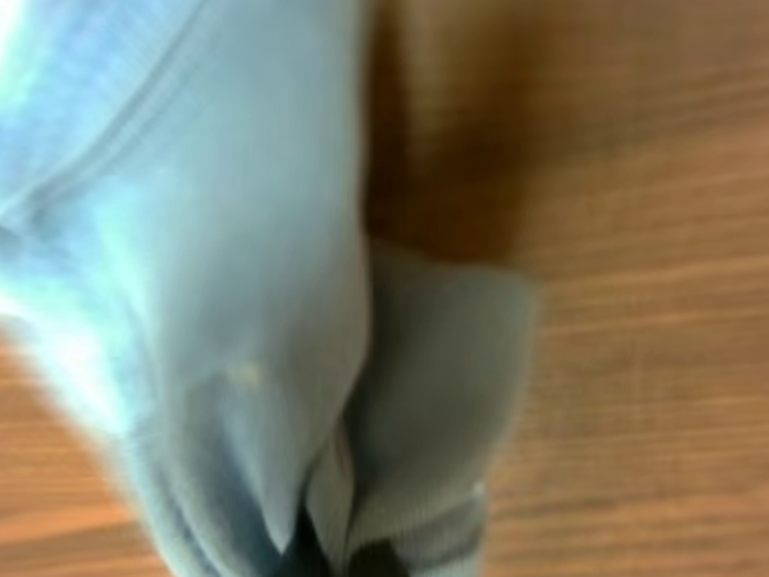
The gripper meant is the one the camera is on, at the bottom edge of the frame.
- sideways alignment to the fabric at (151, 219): 37 millimetres left.
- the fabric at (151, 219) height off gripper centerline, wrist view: 41 millimetres up.
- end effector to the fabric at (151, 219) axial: 48 millimetres.
